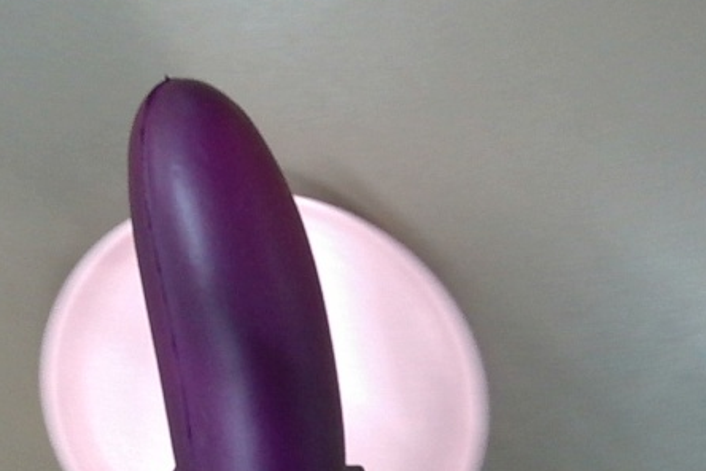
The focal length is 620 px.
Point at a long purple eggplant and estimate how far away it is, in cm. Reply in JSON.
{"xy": [234, 301], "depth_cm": 12.1}
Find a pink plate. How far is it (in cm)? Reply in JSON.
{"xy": [407, 360], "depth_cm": 27.9}
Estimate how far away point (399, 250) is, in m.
0.249
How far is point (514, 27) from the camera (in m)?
0.243
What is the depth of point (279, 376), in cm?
12.4
